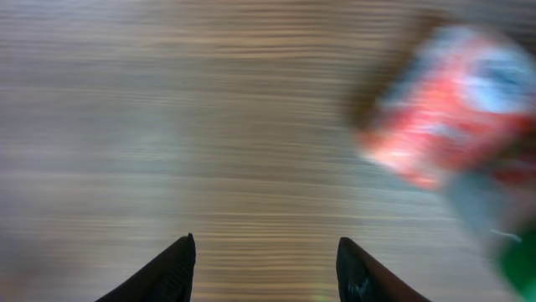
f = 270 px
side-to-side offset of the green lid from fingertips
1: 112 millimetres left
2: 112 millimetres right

2: 112 millimetres right

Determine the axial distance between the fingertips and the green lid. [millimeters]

18 millimetres.

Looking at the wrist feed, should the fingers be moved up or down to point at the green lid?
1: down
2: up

1: down

